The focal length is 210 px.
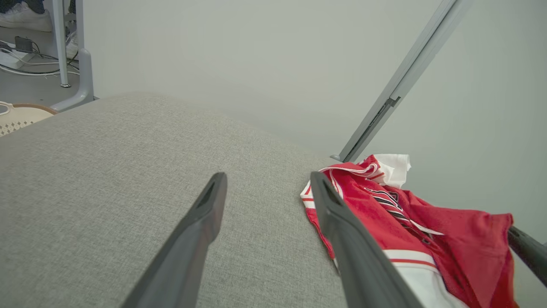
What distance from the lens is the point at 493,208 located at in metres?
0.787

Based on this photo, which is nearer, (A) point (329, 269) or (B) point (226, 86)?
(A) point (329, 269)

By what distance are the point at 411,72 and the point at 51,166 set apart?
0.792 metres

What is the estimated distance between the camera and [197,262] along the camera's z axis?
0.069 meters

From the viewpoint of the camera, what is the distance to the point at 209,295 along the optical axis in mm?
152

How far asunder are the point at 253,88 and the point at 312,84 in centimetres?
19.1

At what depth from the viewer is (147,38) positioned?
0.638 m

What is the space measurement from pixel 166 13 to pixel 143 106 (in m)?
0.451

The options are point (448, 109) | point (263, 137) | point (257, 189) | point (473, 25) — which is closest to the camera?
point (257, 189)

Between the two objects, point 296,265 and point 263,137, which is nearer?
point 296,265

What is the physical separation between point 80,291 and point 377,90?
744mm

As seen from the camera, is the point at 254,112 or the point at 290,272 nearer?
the point at 290,272

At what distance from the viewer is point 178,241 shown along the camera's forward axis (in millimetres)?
68

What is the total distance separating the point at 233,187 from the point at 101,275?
0.138 meters

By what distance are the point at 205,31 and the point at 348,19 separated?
41.1 cm

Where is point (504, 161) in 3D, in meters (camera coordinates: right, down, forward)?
(0.806, -0.007, 0.692)

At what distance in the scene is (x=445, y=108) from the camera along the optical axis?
639 millimetres

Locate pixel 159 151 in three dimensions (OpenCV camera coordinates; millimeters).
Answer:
(-140, -15, 254)

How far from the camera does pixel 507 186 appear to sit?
0.733 m

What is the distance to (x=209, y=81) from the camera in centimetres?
68.6

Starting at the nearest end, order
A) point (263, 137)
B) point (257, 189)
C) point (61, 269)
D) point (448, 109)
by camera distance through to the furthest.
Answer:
point (61, 269) < point (257, 189) < point (263, 137) < point (448, 109)

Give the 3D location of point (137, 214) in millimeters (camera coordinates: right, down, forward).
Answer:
(-119, 44, 179)

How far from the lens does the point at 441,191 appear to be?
0.781 meters
